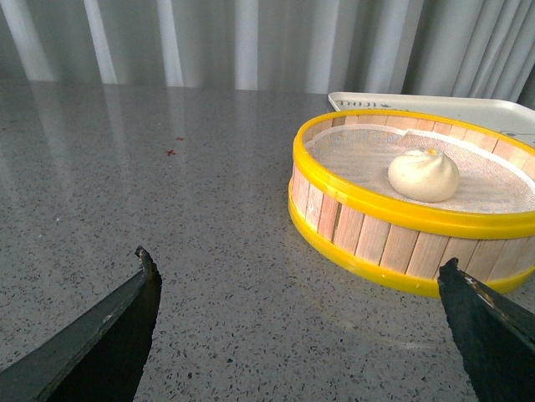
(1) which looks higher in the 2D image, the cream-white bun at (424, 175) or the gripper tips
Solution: The cream-white bun at (424, 175)
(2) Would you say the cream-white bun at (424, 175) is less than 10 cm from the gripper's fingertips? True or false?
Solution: False
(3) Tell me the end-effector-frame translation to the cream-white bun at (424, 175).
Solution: Right: 12.2 cm, down: 4.6 cm, forward: 17.3 cm
